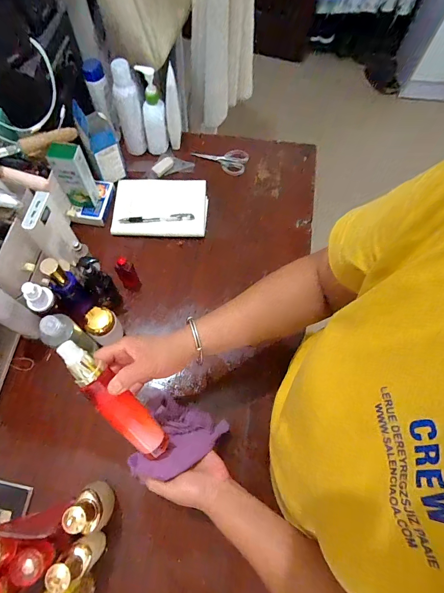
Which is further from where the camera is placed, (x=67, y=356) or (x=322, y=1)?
(x=322, y=1)

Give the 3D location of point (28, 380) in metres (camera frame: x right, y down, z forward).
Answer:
(-0.362, 0.158, 0.538)

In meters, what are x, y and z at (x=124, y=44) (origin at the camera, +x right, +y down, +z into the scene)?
(-0.252, -0.608, 0.858)

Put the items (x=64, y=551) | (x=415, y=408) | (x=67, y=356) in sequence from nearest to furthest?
1. (x=415, y=408)
2. (x=67, y=356)
3. (x=64, y=551)

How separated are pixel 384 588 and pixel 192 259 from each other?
0.59 m

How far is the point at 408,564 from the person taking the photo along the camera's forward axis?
0.20 m

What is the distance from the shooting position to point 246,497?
383mm

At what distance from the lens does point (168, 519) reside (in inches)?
19.15

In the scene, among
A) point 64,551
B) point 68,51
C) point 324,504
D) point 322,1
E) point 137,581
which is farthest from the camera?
point 322,1

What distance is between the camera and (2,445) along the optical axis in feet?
1.60

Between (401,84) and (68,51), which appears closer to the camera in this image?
(68,51)

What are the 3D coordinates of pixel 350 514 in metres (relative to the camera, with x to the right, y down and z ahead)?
(0.102, 0.176, 0.245)

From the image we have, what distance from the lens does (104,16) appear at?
0.80 metres

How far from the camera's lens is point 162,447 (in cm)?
37.9

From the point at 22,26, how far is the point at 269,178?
1.694ft

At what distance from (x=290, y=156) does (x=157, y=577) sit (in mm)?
875

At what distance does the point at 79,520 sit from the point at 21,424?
9.96 inches

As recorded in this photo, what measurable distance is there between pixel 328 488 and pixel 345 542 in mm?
40

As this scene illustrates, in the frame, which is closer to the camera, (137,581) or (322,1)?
(137,581)

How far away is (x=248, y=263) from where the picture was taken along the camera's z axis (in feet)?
2.33

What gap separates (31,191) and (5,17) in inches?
9.89

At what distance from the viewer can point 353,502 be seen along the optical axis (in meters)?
0.24

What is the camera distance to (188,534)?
0.48m
